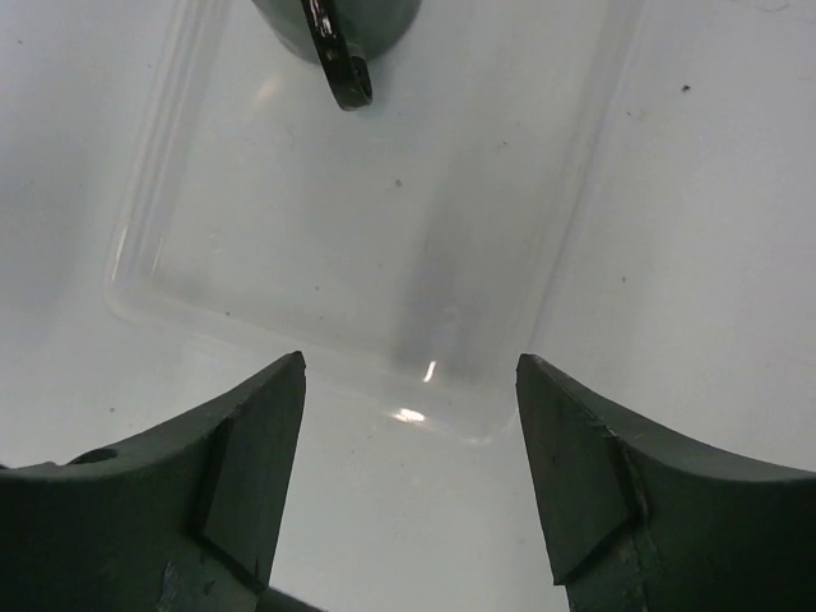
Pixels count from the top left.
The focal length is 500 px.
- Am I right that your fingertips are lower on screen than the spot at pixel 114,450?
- No.
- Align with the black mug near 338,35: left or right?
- Left.
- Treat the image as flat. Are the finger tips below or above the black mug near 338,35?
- Below.
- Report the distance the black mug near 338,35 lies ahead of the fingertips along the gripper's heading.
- 14.8 cm.
